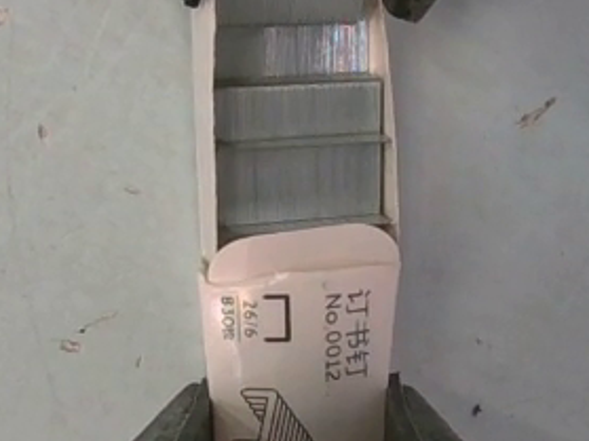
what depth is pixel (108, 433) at It's about 149 millimeters away.
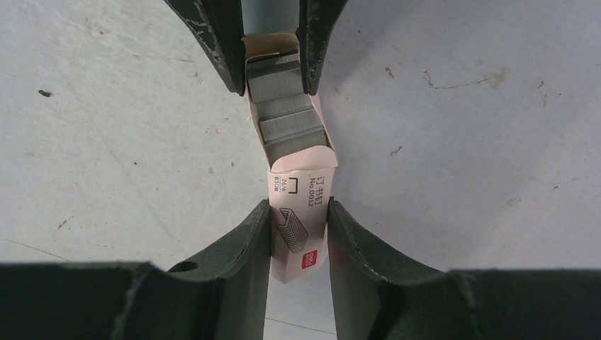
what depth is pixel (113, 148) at It's about 135 millimeters away.
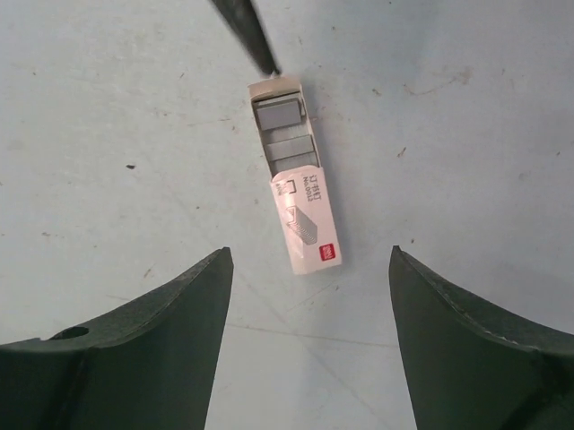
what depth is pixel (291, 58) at It's about 215 millimeters away.
